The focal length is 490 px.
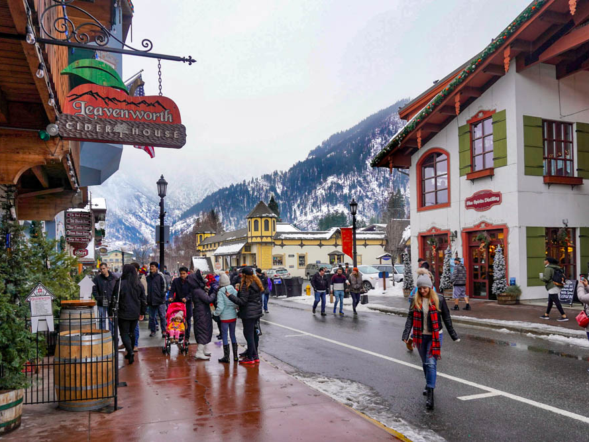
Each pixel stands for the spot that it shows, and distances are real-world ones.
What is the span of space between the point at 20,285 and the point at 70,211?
13996mm

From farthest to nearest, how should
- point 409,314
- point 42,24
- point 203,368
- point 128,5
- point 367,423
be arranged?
point 128,5
point 203,368
point 409,314
point 367,423
point 42,24

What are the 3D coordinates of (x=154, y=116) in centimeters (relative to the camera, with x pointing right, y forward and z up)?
(-172, 606, 129)

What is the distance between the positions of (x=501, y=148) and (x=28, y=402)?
56.2ft

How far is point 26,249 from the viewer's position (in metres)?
6.98

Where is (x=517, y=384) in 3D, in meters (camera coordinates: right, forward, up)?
(3.35, 7.44, -2.46)

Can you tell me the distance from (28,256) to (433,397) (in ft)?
18.6

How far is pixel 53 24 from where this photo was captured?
551 centimetres

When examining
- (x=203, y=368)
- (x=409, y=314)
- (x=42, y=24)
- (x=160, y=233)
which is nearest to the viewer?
(x=42, y=24)

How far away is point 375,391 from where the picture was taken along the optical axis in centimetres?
723

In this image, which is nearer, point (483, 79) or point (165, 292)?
point (165, 292)

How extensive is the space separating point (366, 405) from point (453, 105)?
16.5 m

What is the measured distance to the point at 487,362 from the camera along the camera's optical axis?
9.03m

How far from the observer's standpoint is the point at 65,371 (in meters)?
6.01

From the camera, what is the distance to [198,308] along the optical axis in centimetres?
935

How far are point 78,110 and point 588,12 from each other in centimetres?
1673

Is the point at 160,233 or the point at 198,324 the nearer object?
the point at 198,324

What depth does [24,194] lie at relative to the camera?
376 inches

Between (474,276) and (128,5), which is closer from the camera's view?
(128,5)

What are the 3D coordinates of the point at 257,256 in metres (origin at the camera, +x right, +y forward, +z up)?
(-4.61, 61.25, -4.45)

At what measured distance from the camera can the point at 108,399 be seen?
6.28 meters

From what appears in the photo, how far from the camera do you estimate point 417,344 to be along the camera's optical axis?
6.78m

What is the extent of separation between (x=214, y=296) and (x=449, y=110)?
1488cm
